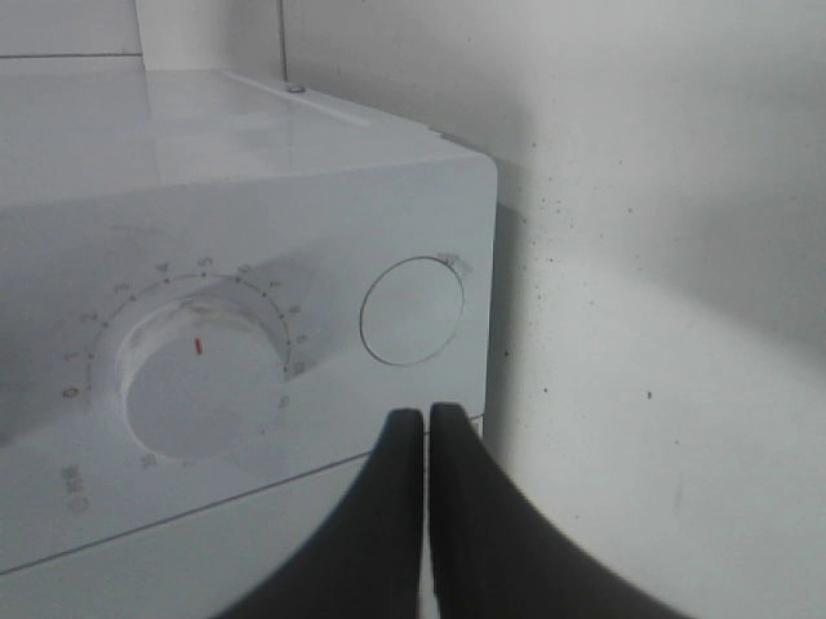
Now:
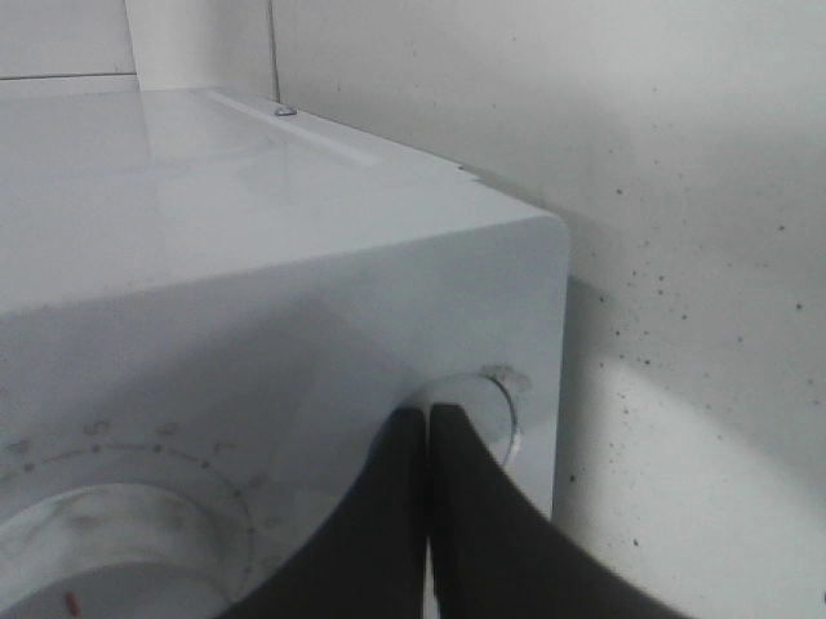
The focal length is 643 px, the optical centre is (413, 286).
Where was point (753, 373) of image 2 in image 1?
[607, 256]
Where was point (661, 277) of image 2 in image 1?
[559, 201]
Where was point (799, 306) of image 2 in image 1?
[630, 210]
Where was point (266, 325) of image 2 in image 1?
[304, 209]
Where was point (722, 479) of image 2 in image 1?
[590, 329]
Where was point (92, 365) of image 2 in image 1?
[205, 222]
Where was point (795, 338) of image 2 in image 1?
[628, 229]
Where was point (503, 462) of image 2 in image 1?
[455, 325]
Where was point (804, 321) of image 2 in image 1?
[632, 218]
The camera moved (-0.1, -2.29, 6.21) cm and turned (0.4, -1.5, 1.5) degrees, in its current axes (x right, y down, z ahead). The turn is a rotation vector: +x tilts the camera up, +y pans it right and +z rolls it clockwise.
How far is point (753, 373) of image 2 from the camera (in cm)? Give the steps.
In image 1: (607, 256)
Lens distortion: small
With the camera's turn undone = (607, 256) rotated by (-0.4, 1.5, -1.5) degrees = (625, 255)
Parallax in x = 625 - 753 = -128 px
Pixels from centre = 625 - 413 = 212 px
Depth = (focal length × move right - pixels from centre × move ahead) / parallax = (643 × (-0.1) - 212 × 6.21) / (-128) = (-64.3 - 1316.52) / (-128) = -1380.82 / (-128) = 10.8 cm
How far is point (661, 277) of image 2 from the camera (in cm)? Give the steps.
In image 1: (559, 201)
Lens distortion: small
With the camera's turn undone = (559, 201) rotated by (-0.4, 1.5, -1.5) degrees = (574, 201)
Parallax in x = 574 - 661 = -87 px
Pixels from centre = 574 - 413 = 161 px
Depth = (focal length × move right - pixels from centre × move ahead) / parallax = (643 × (-0.1) - 161 × 6.21) / (-87) = (-64.3 - 999.81) / (-87) = -1064.11 / (-87) = 12.2 cm
